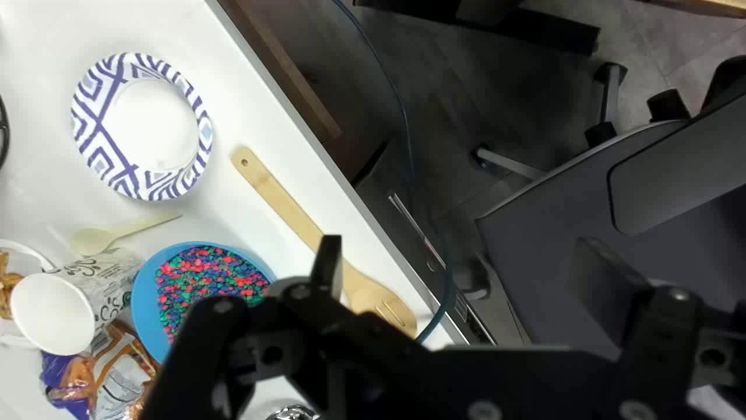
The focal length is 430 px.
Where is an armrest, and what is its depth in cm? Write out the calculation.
Position in the image: (682, 168)
Edge pixels: (668, 136), (702, 204)
Size in the image = √((702 − 668)² + (204 − 136)²) = 76 px
Real size ≈ 8.3 cm
Distance from the camera = focal length × real size ÷ size in the image = 430 × 8.3 ÷ 76 = 47.0 cm
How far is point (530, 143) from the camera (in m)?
1.165
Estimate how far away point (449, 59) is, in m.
1.128
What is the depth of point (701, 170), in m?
0.457
